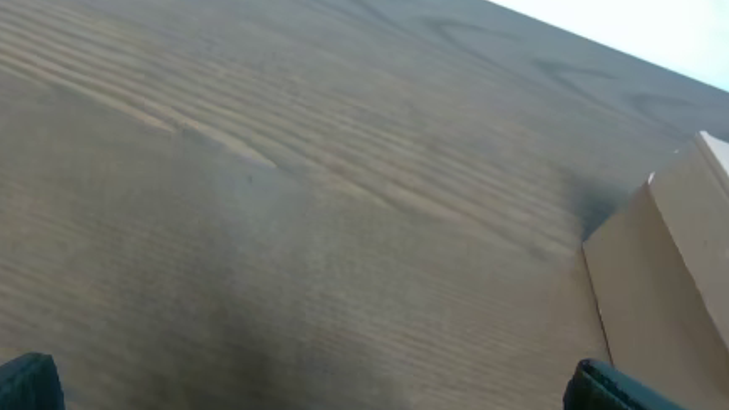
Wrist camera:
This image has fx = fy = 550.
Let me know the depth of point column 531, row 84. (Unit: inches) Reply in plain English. About 19.3 inches.
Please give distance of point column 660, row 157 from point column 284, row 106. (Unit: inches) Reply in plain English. That's roughly 12.9 inches.
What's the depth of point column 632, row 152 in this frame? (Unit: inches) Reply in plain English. Somewhere near 18.5 inches.
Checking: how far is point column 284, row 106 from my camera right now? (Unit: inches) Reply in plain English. 14.0 inches.
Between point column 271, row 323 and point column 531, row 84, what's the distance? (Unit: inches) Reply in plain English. 13.6 inches
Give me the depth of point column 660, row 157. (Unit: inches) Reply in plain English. Looks like 19.0 inches.
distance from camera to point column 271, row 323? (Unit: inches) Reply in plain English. Around 9.8 inches.
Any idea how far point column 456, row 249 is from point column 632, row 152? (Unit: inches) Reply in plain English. I'd say 9.2 inches.
